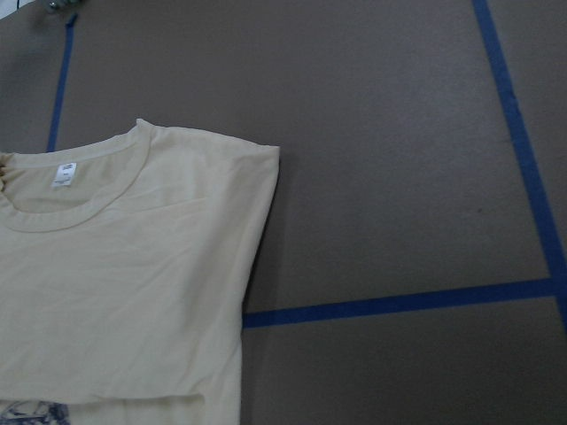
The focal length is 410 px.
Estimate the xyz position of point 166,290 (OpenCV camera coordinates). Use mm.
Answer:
(-89, 60, 307)

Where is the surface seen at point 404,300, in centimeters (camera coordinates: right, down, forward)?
(7.5, 5.6, 25.5)

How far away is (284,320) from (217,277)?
0.059 meters

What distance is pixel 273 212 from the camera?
0.304 m

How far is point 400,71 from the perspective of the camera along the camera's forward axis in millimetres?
311

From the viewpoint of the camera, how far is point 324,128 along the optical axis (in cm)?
31.5

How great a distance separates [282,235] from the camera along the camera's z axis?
11.62 inches

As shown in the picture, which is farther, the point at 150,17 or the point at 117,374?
the point at 150,17

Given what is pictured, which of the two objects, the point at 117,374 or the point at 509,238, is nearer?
the point at 509,238

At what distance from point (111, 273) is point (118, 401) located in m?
0.096

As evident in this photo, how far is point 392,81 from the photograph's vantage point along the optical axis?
310 millimetres

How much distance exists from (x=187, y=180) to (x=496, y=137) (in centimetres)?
23.1

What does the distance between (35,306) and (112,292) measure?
0.074 metres

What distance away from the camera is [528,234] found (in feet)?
0.808

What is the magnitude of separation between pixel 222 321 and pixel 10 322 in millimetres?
198

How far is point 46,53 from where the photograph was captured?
1.498ft

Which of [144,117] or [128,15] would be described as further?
[128,15]

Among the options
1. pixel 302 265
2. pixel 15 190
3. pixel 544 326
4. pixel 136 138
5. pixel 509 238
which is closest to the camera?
pixel 544 326

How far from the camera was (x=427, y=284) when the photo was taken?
25.4 centimetres

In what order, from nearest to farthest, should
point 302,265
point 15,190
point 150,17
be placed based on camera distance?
point 302,265 → point 15,190 → point 150,17

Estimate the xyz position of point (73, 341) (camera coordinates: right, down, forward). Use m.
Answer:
(-0.163, 0.100, 0.315)

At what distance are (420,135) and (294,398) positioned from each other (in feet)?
0.642

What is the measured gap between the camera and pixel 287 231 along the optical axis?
0.295m
